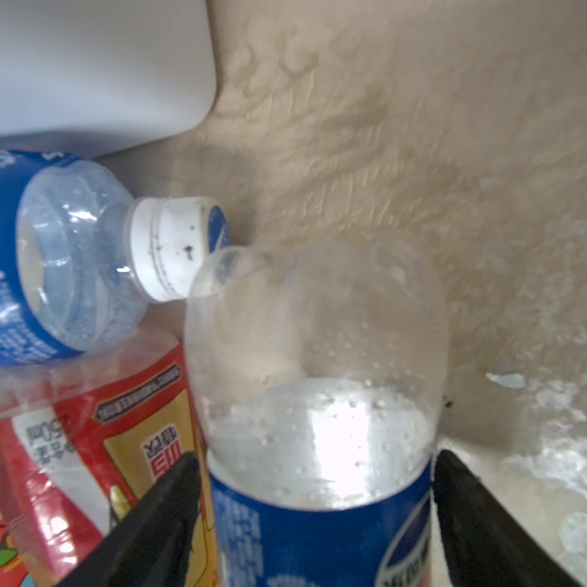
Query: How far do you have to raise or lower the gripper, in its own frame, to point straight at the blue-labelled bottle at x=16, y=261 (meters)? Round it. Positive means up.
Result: 0.06
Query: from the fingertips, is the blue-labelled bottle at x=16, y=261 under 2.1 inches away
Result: No
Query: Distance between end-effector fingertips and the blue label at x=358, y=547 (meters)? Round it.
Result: 0.03
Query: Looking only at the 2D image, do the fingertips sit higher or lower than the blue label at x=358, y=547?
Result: Higher
